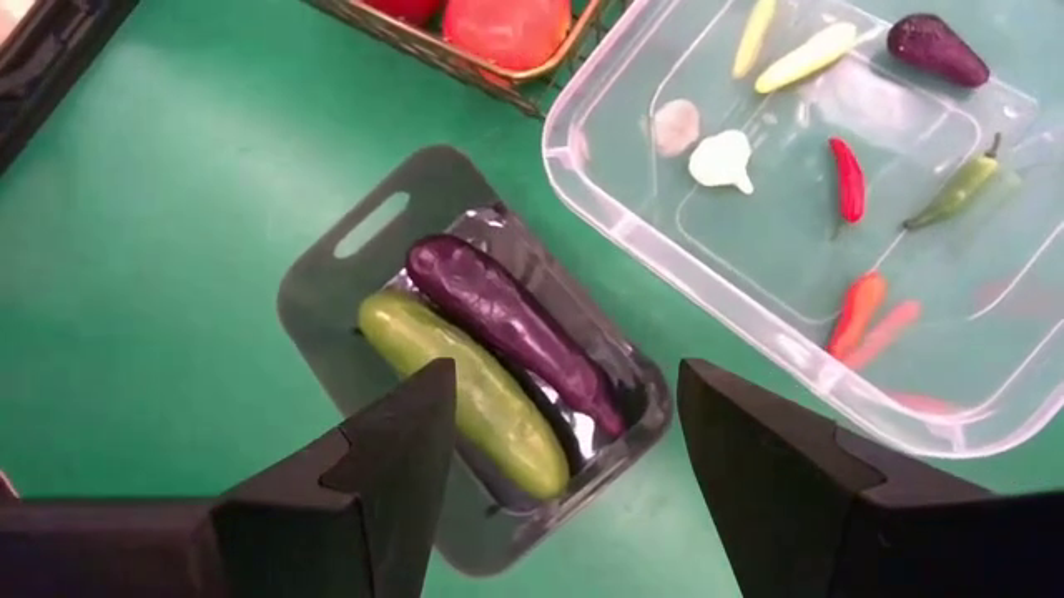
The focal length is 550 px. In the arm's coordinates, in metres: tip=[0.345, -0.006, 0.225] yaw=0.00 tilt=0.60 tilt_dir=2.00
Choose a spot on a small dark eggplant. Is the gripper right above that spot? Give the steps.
Small dark eggplant: pixel (936, 49)
Spot straight below the gripper: (653, 396)
Offset right in the picture ≈ 0.163 m
Offset up in the picture ≈ 0.192 m
Picture right, in the arm's axes = (cos(yaw), sin(yaw)) = (cos(0.00), sin(0.00)) = (1.000, 0.000)
Picture up, in the arm's axes = (-sin(yaw), cos(yaw)) = (0.000, 1.000)
Move = offset right · picture right + offset up · picture up = 0.163 · (1.000, 0.000) + 0.192 · (0.000, 1.000) = (0.163, 0.192) m
New position = tip + move = (0.345, -0.006) + (0.163, 0.192) = (0.508, 0.186) m
Distance to move = √(0.163² + 0.192²) = 0.252 m
Lined up (within 0.02 m)? 0.252 ≥ 0.02, so no
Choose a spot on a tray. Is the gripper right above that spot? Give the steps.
Tray: pixel (325, 284)
Spot straight below the gripper: (653, 396)
Offset right in the picture ≈ -0.187 m
Offset up in the picture ≈ 0.065 m
Picture right, in the arm's axes = (cos(yaw), sin(yaw)) = (cos(0.00), sin(0.00)) = (1.000, 0.000)
Picture up, in the arm's axes = (-sin(yaw), cos(yaw)) = (0.000, 1.000)
Move = offset right · picture right + offset up · picture up = -0.187 · (1.000, 0.000) + 0.065 · (0.000, 1.000) = (-0.187, 0.065) m
New position = tip + move = (0.345, -0.006) + (-0.187, 0.065) = (0.158, 0.059) m
Distance to move = √((-0.187)² + 0.065²) = 0.198 m
Lined up (within 0.02 m)? 0.198 ≥ 0.02, so no
